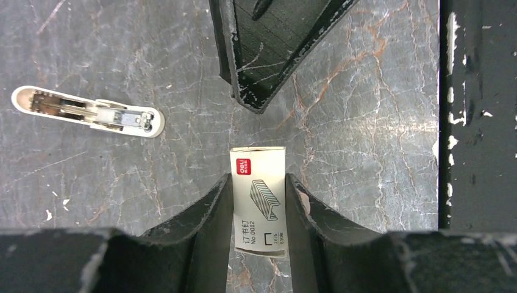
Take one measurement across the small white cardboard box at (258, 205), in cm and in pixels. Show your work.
Physical span ≈ 5.8 cm
Endpoints: (257, 147), (260, 255)
Apparent span = √((260 - 257)² + (255 - 147)²) = 108 px
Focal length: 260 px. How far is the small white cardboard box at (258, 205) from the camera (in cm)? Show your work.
Depth = focal length · physical span / apparent span = 260 · 5.8 / 108 = 14.0 cm
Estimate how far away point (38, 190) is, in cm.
27.4
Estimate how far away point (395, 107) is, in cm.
19.4
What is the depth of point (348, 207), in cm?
19.4
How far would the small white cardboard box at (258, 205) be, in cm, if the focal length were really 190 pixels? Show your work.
Depth = focal length · physical span / apparent span = 190 · 5.8 / 108 = 10.2 cm
